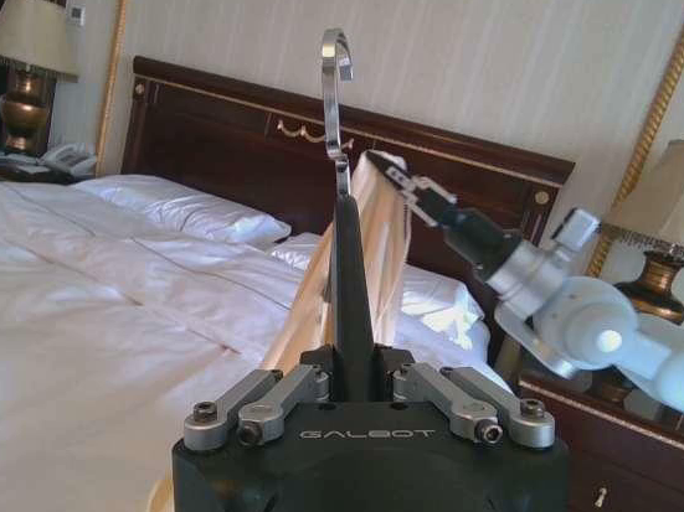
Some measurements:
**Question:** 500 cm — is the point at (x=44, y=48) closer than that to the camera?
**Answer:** yep

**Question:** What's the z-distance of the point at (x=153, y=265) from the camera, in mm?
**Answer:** about 1191 mm

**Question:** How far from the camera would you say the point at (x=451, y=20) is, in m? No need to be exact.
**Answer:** about 1.83 m

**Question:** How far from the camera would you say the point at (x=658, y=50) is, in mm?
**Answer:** about 1635 mm

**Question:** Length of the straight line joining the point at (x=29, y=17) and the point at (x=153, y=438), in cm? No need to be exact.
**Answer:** about 226 cm

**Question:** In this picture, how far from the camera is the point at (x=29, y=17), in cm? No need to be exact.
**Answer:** about 212 cm

